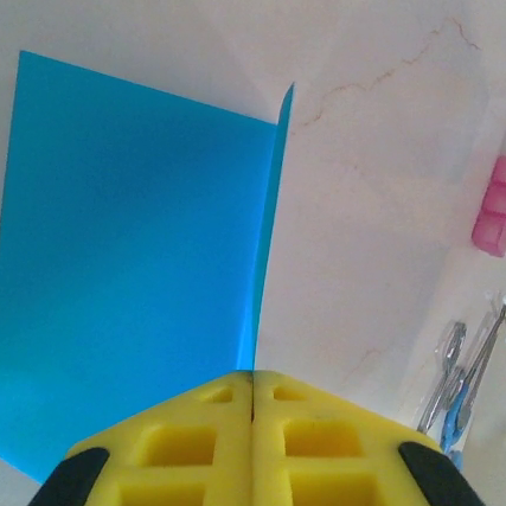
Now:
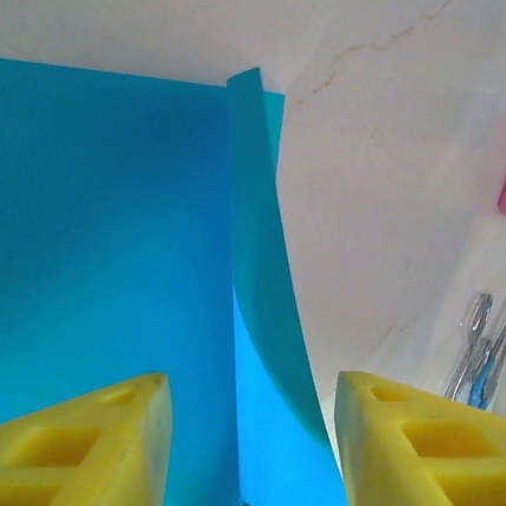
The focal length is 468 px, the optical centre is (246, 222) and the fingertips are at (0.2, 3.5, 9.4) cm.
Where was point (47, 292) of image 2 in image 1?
[58, 297]
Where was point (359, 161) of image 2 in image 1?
[344, 190]
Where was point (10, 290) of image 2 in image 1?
[22, 294]
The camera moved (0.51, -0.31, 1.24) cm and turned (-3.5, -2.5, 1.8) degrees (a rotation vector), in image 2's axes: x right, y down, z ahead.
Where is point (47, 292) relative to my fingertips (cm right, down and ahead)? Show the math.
Match in image 1: (58, 297)
Lens distortion: small
Without the rotation = (58, 297) rotated by (3.5, 2.5, -1.8) degrees = (85, 272)
Shift in x = 85 - 47 = 38 px
Pixels from centre = 85 - 246 = -161 px
Depth = (focal length × move right - pixels from centre × move ahead) / shift = (468 × 0.51 - (-161) × 1.24) / 38 = (238.68 - (-199.64)) / 38 = 438.32 / 38 = 11.5 cm
Right of the camera = (x - centre x) × depth / focal length = (47 - 246) × 11.5 / 468 = -4.9 cm
Down from the camera = (y - centre y) × depth / focal length = (292 - 222) × 11.5 / 468 = 1.7 cm
Offset = (right, down, depth) - fingertips = (-4.9, 1.7, 11.5) - (0.2, 3.5, 9.4) = (-5.1, -1.8, 2.1) cm
Between the fingers? no
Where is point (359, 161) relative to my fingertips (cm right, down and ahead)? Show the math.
Match in image 1: (344, 190)
Lens distortion: small
Without the rotation = (344, 190) rotated by (3.5, 2.5, -1.8) degrees = (365, 157)
Shift in x = 365 - 359 = 6 px, too small to triangulate
Depth by eye ≈ 20.8 cm
Right of the camera = (x - centre x) × depth / focal length = (359 - 246) × 20.8 / 468 = 5.0 cm
Down from the camera = (y - centre y) × depth / focal length = (161 - 222) × 20.8 / 468 = -2.7 cm
Offset = (right, down, depth) - fingertips = (5.0, -2.7, 20.8) - (0.2, 3.5, 9.4) = (4.8, -6.2, 11.4) cm
Between the fingers? no
